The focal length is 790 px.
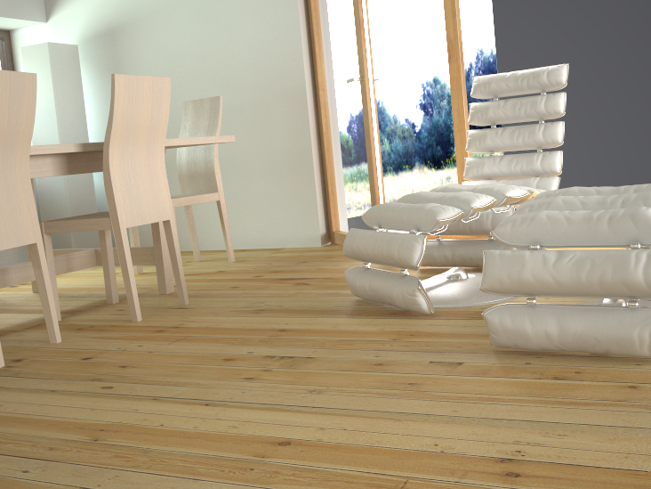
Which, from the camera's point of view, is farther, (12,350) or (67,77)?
(67,77)

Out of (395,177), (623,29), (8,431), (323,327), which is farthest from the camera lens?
(395,177)

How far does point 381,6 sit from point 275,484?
83.9ft

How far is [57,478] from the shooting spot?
5.63 feet

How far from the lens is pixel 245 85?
17.4 ft

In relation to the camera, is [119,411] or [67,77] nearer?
[119,411]

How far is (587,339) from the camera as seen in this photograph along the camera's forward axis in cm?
210

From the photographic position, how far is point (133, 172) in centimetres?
338

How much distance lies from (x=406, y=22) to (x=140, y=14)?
22250mm

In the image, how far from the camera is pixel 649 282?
6.52 ft

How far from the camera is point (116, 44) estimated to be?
5753 millimetres

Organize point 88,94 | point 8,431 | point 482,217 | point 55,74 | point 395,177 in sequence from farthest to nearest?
1. point 395,177
2. point 88,94
3. point 55,74
4. point 482,217
5. point 8,431

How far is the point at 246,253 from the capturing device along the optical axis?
526 centimetres

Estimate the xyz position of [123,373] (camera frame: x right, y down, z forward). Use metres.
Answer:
(-0.63, 0.40, 2.51)

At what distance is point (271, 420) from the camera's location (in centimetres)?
193

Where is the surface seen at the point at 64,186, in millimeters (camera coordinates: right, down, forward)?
(-1833, -409, 5616)

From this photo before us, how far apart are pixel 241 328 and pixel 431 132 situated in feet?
83.7

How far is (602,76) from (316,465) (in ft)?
11.3

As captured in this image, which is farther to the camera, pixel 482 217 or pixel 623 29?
pixel 623 29

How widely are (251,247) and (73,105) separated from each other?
5.43 ft

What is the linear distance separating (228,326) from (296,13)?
2.69m

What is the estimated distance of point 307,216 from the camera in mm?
5229

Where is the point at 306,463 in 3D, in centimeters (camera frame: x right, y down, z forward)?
(-4, 45, 165)
